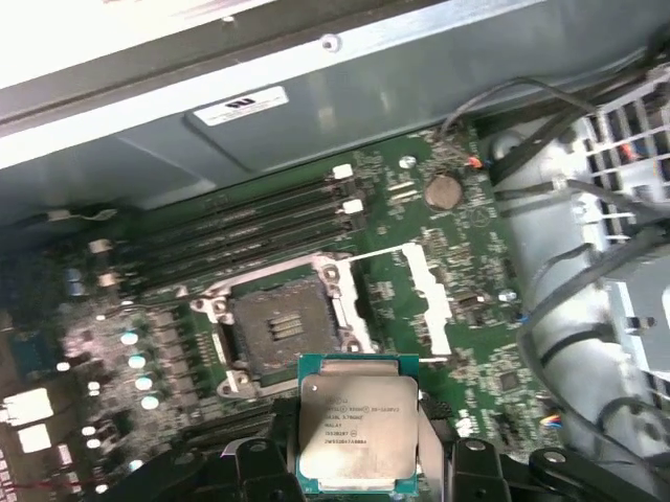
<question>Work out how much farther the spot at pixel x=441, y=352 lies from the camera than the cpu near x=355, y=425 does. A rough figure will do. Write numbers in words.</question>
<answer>Eleven centimetres</answer>
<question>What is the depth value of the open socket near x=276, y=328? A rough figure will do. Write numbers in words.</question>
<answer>Twenty-five centimetres</answer>
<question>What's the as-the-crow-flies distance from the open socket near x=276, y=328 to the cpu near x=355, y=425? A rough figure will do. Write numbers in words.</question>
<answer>Twelve centimetres</answer>
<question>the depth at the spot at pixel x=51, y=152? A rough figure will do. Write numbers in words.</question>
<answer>Ten centimetres</answer>
